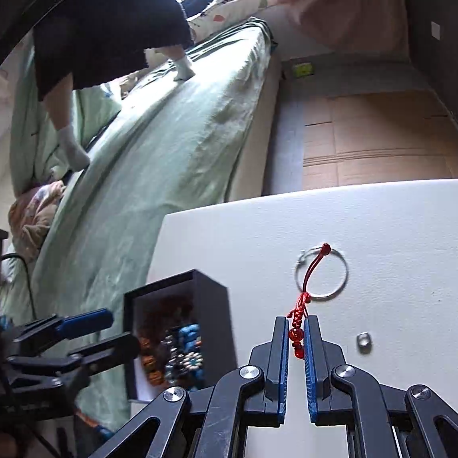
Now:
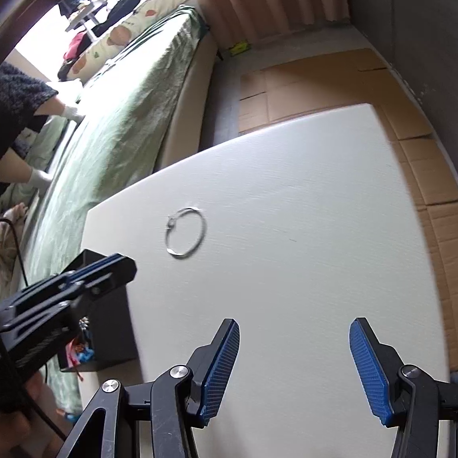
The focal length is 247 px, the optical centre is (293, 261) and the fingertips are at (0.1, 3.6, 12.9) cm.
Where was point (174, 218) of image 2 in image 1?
[306, 254]
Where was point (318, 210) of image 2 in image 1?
out of view
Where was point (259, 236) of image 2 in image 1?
[407, 292]
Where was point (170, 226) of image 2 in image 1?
[301, 261]
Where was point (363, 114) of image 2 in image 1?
out of view
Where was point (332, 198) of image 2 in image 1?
out of view
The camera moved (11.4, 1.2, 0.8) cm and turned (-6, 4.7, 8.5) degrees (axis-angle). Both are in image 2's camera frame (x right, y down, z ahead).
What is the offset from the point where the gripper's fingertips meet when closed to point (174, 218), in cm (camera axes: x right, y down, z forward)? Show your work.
Same point in image 1: (306, 254)
Lens distortion: too large to triangulate
Estimated depth ≈ 23.4 cm
Right of the camera ≈ -12.4 cm
Down from the camera ≈ -4.5 cm
Offset = (right, down, depth) − fingertips = (-12.4, -4.5, 23.4) − (0.1, 3.6, 12.9) = (-12.5, -8.1, 10.5) cm
Would closing now pinch that exact spot? no
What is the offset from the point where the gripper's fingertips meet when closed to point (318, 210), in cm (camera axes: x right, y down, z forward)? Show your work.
Same point in image 1: out of view, so can't triangulate
Estimated depth ≈ 19.1 cm
Right of the camera = (x − centre x) × depth ÷ focal length = (318 − 293) × 19.1 ÷ 247 = 1.9 cm
Down from the camera = (y − centre y) × depth ÷ focal length = (210 − 261) × 19.1 ÷ 247 = -3.9 cm
Offset = (right, down, depth) − fingertips = (1.9, -3.9, 19.1) − (0.1, 3.6, 12.9) = (1.8, -7.5, 6.2) cm
Would closing now pinch that exact spot? no
